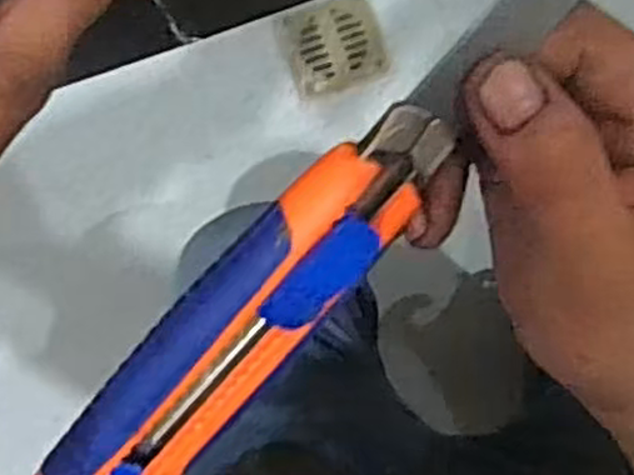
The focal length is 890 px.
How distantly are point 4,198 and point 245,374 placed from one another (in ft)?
2.49

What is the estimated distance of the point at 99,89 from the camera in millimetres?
928

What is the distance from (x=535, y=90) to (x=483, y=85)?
0.01m

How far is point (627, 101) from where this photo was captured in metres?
0.21

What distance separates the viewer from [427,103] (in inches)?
7.98

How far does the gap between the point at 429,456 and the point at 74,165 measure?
56.0 centimetres

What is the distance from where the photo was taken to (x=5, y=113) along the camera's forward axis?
20.2 cm

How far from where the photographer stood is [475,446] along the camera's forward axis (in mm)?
525

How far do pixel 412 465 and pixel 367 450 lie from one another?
2.8cm

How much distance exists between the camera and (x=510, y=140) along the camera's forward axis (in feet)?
0.65

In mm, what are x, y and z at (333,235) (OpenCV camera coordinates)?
(4, 0, 207)

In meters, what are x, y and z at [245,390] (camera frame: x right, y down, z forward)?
(-0.018, 0.039, 0.231)

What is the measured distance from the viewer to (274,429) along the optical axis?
536 millimetres

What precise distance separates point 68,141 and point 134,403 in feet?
2.46

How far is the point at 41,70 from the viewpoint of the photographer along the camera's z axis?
204 mm

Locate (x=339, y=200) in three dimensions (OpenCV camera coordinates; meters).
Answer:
(0.005, -0.008, 0.204)

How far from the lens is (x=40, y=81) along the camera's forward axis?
0.674 feet

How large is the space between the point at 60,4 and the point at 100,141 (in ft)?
2.49
